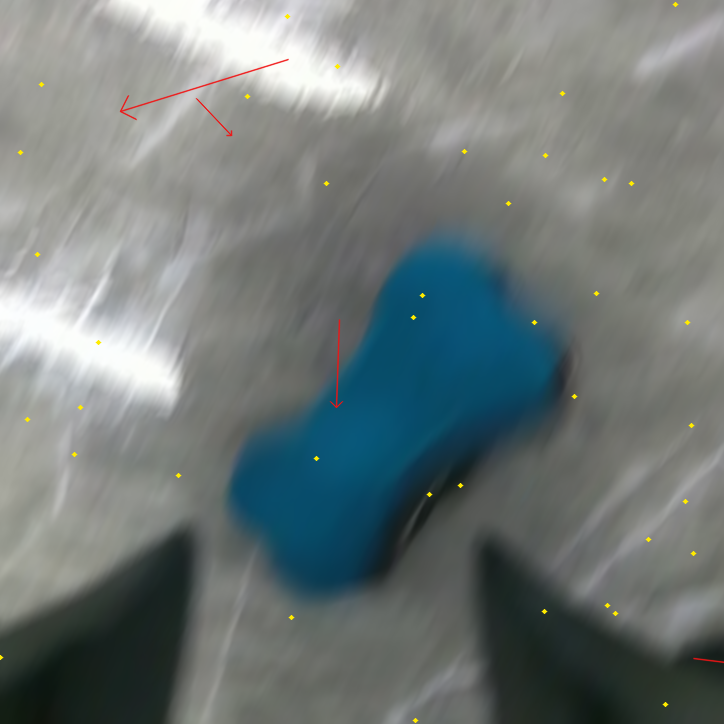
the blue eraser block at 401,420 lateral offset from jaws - right by 13 millimeters
